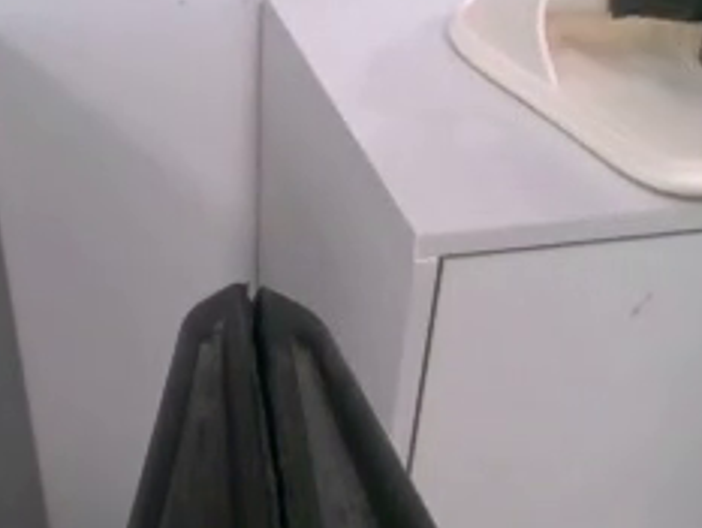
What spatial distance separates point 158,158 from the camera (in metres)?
0.527

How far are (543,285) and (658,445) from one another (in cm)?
9.7

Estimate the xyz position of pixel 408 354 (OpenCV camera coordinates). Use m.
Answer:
(0.017, 0.030, 0.331)

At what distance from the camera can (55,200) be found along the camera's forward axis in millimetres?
522

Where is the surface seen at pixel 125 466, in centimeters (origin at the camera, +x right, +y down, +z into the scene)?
(-15.0, 13.4, 62.8)

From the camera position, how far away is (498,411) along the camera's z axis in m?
0.355

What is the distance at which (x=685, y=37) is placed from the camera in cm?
44.3

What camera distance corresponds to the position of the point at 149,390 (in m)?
0.603

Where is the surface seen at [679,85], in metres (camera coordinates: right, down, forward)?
(0.117, -0.064, 0.395)

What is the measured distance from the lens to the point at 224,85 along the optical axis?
1.697 ft

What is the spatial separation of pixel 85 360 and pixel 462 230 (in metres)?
0.335

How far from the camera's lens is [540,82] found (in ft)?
1.253

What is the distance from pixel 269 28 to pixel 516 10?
0.124m

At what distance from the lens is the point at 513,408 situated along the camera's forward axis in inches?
14.00

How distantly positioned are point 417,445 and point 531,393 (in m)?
0.044

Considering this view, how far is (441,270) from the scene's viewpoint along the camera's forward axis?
31.8cm

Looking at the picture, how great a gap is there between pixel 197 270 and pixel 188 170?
0.064 metres
